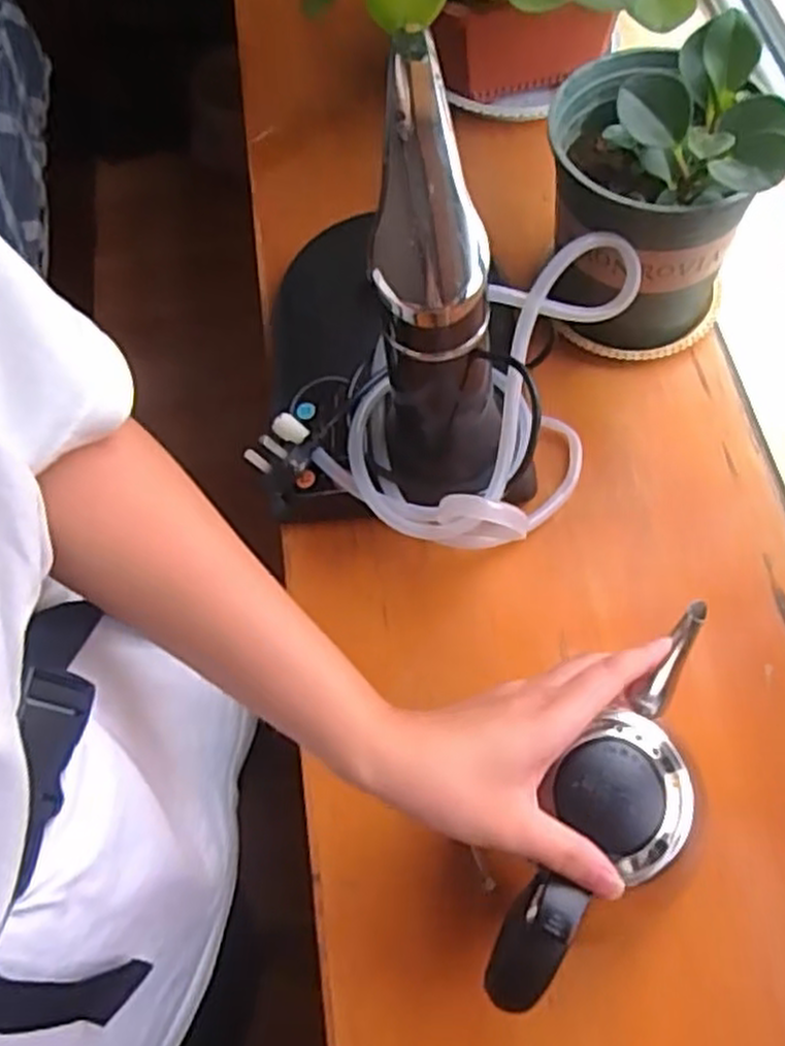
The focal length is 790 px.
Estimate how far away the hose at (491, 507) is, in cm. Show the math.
Endpoints: (372, 515), (636, 251)
Physical span ~ 26.1 cm
Span in pixels = sqrt((636 - 372)**2 + (515 - 251)**2) = 373 px
Depth = focal length * physical span / span in pixels = 790 * 26.1 / 373 = 55.3 cm
